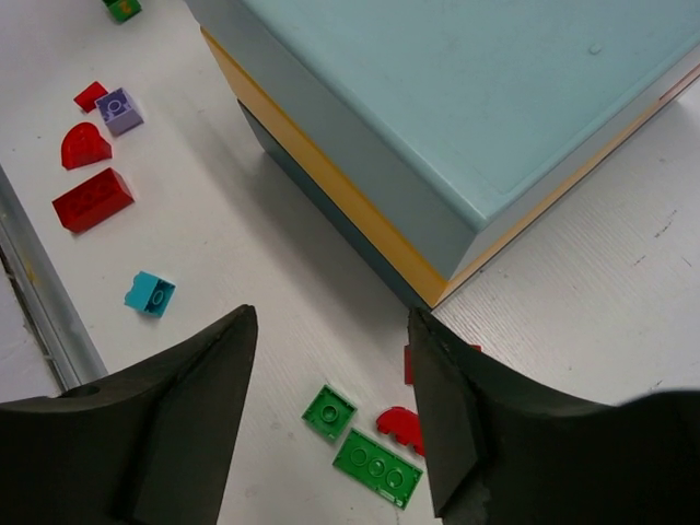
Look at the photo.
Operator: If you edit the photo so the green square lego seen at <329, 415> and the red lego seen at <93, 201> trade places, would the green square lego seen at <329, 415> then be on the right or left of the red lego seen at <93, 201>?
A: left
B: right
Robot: A
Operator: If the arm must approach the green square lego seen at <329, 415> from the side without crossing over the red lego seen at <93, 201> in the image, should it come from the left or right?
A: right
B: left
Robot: A
